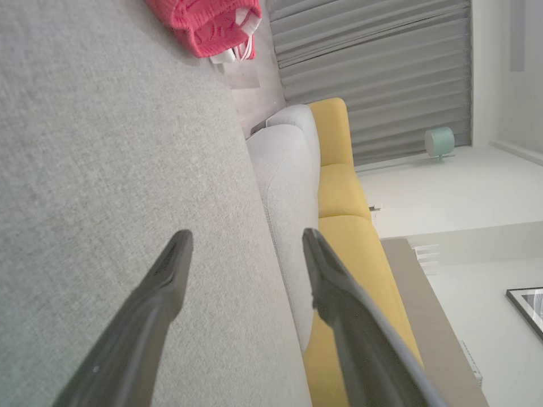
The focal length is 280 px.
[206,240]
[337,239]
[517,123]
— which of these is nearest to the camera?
[206,240]

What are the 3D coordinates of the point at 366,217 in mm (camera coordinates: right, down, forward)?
(595, 89, 1792)

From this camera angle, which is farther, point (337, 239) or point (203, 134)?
point (337, 239)

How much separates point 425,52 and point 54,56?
13.078ft

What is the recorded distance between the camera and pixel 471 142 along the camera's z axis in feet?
11.634

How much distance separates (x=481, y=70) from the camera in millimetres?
3225

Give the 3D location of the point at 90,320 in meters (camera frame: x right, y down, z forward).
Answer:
(-0.084, 0.054, 0.118)

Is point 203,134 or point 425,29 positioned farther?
point 425,29

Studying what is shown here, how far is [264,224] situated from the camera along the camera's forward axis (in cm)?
41.9

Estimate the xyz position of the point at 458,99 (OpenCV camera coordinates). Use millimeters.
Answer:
(2176, -1217, 3409)

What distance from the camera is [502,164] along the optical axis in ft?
9.446

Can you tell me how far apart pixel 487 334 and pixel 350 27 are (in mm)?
3256

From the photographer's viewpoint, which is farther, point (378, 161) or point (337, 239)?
point (378, 161)

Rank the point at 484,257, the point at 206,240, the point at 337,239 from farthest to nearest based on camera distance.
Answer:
the point at 484,257
the point at 337,239
the point at 206,240

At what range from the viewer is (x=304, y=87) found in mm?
3583

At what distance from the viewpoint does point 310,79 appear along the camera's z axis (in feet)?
11.601

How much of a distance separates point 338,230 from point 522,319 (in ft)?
3.553

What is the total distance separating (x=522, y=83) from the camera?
9.677ft

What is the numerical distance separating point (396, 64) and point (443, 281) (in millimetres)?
2602

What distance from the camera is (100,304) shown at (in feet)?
0.407

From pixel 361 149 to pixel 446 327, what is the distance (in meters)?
2.873

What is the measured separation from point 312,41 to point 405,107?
54.02 inches

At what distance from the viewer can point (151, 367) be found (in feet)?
0.210
